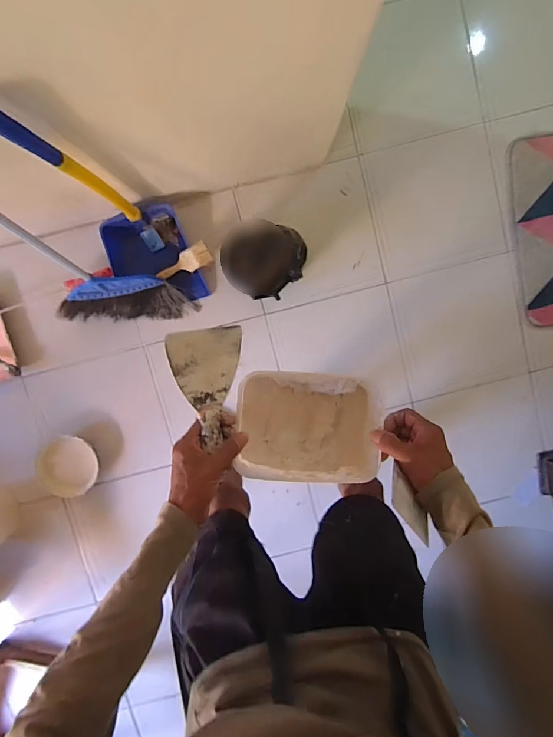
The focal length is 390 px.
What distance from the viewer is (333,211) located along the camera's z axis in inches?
47.58

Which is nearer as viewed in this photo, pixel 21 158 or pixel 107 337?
pixel 21 158

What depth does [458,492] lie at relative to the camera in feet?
1.436

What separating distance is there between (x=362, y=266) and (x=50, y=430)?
1149 millimetres

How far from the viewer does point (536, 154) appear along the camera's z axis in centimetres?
119.0

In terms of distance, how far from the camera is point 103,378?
128.2 centimetres

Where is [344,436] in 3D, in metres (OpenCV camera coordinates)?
(0.098, 0.098, 0.561)

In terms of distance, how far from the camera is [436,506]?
44.8cm

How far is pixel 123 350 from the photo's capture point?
1.254 meters

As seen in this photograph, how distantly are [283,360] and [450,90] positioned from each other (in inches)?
36.23

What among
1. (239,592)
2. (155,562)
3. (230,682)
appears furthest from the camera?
(239,592)

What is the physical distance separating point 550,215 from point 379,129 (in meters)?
0.590

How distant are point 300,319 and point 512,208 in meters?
0.742

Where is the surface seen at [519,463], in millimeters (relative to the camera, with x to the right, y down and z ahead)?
(801, 314, 1291)

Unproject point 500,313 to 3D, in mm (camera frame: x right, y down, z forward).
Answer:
(720, -177, 1256)

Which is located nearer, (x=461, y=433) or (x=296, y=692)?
(x=296, y=692)

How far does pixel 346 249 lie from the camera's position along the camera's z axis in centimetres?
123.3

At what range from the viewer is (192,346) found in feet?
1.452

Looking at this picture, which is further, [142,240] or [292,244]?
[142,240]

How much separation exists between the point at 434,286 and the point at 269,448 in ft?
3.108

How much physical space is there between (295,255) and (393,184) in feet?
1.363

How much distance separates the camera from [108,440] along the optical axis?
4.126ft

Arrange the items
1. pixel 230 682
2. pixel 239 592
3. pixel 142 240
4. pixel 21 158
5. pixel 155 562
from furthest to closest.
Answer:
1. pixel 142 240
2. pixel 21 158
3. pixel 239 592
4. pixel 230 682
5. pixel 155 562
